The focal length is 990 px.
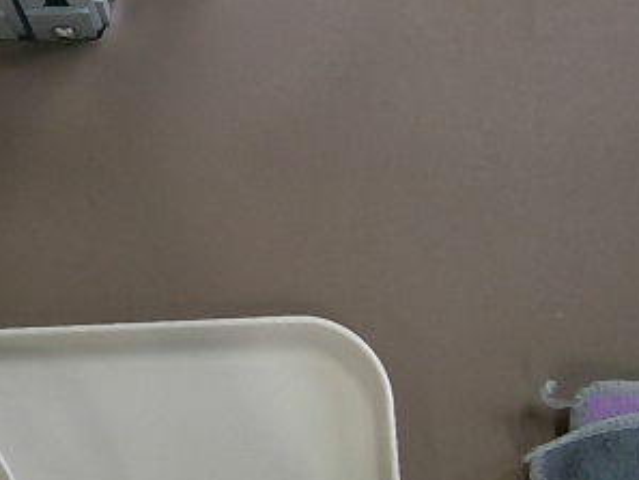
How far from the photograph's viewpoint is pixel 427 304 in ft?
1.292

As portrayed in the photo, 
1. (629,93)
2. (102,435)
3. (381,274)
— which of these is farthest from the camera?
(629,93)

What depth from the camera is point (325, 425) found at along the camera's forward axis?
377 mm

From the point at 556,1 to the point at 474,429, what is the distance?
0.602 feet

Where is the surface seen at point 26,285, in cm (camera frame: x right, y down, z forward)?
(-11.6, 1.8, 38.6)

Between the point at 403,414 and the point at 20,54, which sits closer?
the point at 403,414

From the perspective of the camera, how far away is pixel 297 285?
39.3cm

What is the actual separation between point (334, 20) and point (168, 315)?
143 mm

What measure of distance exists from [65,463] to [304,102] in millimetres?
173

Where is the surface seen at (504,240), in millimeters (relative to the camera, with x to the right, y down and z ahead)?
(73, 0, 403)

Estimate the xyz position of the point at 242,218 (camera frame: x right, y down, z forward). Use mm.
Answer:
(-31, -9, 399)

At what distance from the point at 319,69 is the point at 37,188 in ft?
0.412

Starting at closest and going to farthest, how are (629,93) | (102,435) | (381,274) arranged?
(102,435) < (381,274) < (629,93)

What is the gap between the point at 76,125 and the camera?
404 millimetres

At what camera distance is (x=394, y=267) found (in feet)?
1.303

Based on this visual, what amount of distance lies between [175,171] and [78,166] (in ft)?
0.129

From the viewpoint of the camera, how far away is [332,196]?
403 mm

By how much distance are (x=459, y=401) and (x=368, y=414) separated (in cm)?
3.5

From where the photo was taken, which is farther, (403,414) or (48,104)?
(48,104)

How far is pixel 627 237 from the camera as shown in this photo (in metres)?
0.406

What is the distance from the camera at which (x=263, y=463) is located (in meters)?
0.372

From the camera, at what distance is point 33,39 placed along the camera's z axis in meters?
0.413

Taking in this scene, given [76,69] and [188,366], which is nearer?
[188,366]
